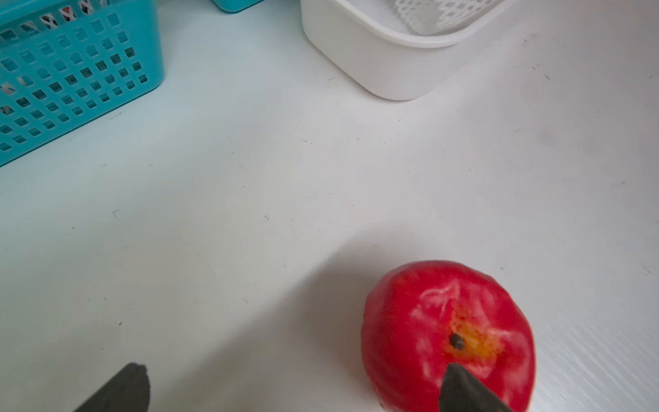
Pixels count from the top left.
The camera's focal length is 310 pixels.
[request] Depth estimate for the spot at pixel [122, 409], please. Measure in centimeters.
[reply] 7.7 centimeters
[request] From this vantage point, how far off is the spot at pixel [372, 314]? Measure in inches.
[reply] 5.9 inches
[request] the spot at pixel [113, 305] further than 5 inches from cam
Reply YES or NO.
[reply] YES
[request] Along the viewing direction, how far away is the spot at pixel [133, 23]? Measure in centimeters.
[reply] 18.9 centimeters
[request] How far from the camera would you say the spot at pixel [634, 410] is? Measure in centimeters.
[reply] 19.0 centimeters
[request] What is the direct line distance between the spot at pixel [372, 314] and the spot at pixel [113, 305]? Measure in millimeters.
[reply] 155 millimeters
